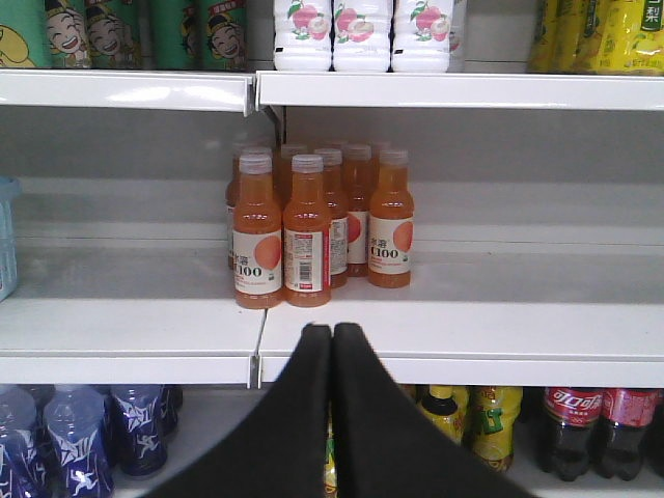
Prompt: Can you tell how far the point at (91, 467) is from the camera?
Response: That's 688 mm.

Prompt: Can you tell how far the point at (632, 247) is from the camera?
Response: That's 888 mm.

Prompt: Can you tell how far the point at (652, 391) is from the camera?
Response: That's 739 mm.

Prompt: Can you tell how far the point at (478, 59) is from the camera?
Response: That's 794 mm.

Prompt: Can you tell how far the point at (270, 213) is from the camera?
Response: That's 640 mm.

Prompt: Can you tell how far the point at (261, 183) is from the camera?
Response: That's 630 mm.

